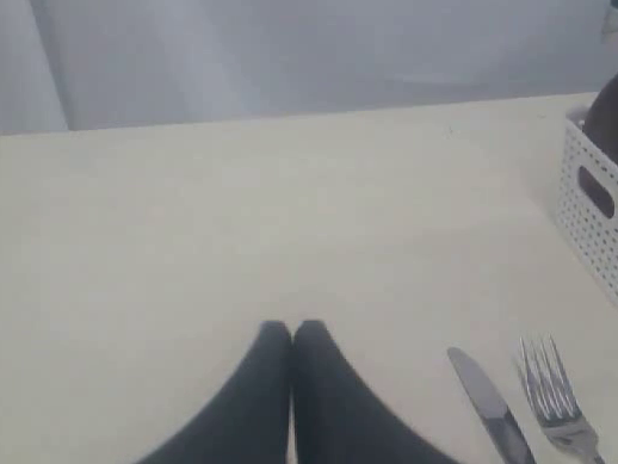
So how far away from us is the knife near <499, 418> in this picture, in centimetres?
Close to 34.6 cm.
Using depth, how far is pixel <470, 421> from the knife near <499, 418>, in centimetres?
~1.7 cm
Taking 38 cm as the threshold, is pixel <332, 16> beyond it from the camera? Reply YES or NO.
YES
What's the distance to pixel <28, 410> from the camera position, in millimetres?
I'd estimate 361 mm.
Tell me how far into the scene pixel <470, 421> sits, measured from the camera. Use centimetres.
The camera is 34.5 cm from pixel <470, 421>.
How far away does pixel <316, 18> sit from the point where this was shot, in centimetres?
Close to 67.7 cm.
